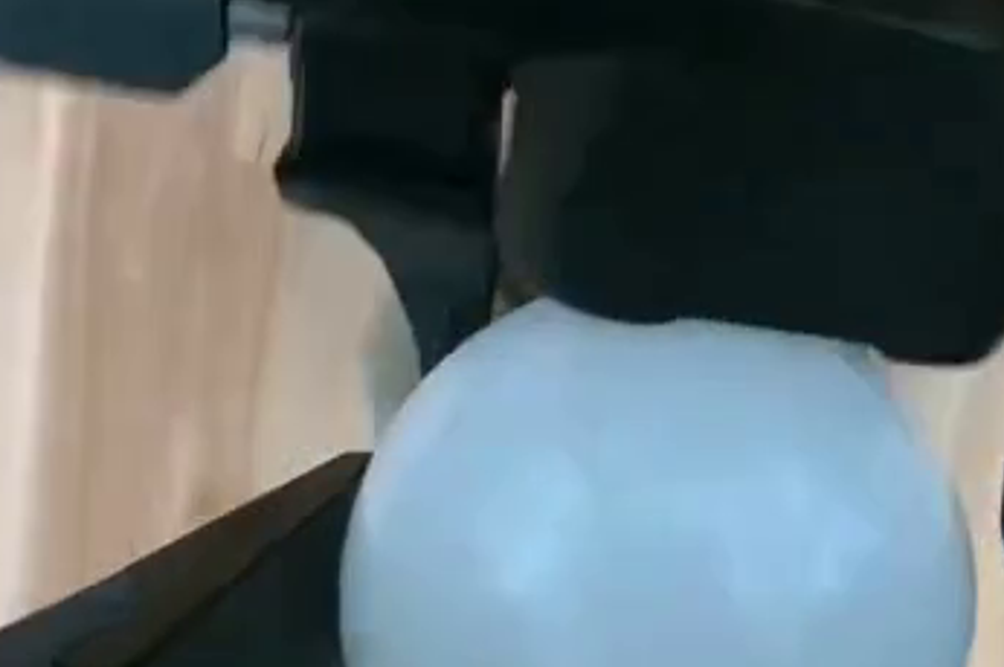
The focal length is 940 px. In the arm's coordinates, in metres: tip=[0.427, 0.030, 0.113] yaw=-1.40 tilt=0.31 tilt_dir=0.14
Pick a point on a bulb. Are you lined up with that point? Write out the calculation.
Bulb: at (660, 566)
Spot straight below the gripper: (707, 485)
Error right in the picture ≈ -0.007 m
Error up in the picture ≈ 0.000 m
Picture right, in the arm's axes = (cos(yaw), sin(yaw)) = (cos(-1.40), sin(-1.40)) = (0.170, -0.985)
Picture up, in the arm's axes = (-sin(yaw), cos(yaw)) = (0.985, 0.170)
Move = error right × picture right + error up × picture up = -0.007 × (0.170, -0.985) + 0.000 × (0.985, 0.170) = (-0.001, 0.007) m
Goal = tip + move = (0.427, 0.030) + (-0.001, 0.007) = (0.426, 0.037) m
Distance to move = √((-0.001)² + 0.007²) = 0.007 m
Lined up (within 0.02 m)? 0.007 < 0.02, so yes
